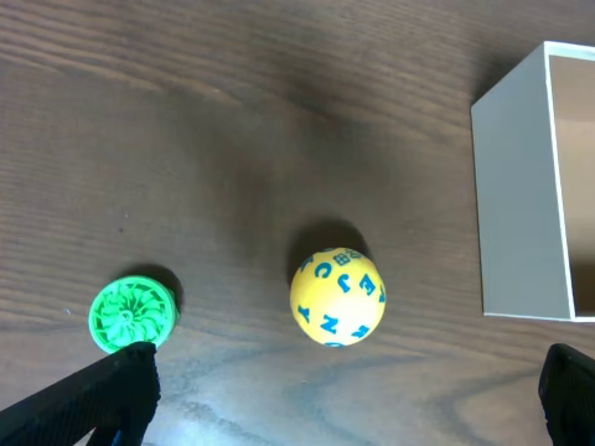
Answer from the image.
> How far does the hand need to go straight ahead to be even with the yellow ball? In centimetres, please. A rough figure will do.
14 centimeters
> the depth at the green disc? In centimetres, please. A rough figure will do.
26 centimeters
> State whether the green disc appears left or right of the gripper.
left
